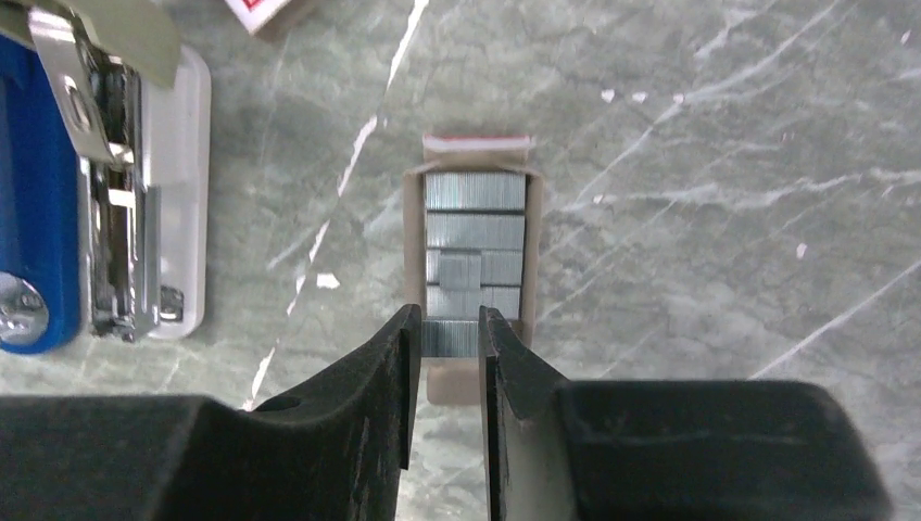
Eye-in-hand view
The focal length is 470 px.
- how far is the hand from the staples @ (475,232) at the finger tips
Measure in cm.
= 3.4
